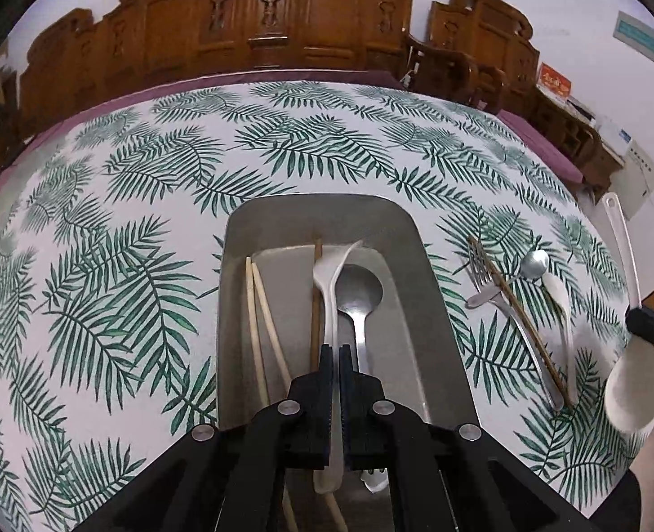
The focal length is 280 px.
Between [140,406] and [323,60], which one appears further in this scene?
[323,60]

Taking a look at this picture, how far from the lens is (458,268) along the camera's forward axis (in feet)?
0.764

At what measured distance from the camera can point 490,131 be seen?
0.486 m

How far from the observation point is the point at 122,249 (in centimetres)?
21.0

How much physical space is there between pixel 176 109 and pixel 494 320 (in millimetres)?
571

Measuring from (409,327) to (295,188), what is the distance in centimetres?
17.4

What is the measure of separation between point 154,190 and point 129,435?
0.810ft

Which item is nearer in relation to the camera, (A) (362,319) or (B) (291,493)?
(B) (291,493)

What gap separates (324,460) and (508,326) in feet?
0.696

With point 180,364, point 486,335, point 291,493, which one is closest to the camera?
point 291,493

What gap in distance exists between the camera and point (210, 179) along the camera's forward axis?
0.274m

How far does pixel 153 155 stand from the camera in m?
0.303

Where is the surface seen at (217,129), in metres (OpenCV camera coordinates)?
(-0.159, -0.200, 0.345)

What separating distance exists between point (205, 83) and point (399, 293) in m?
1.061

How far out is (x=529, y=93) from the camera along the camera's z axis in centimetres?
100.6

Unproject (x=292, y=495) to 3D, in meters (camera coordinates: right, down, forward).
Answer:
(-0.021, 0.132, 0.118)

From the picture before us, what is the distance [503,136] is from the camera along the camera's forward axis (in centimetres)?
48.8

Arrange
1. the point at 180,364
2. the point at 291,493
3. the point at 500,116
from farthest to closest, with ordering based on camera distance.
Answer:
the point at 500,116
the point at 180,364
the point at 291,493

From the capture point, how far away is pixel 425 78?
787 millimetres

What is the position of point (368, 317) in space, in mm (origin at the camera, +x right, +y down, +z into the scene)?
(29, 36, 193)

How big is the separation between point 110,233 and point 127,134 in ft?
0.855

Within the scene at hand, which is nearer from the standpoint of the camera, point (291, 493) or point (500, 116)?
point (291, 493)

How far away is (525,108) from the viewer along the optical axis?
1062 mm
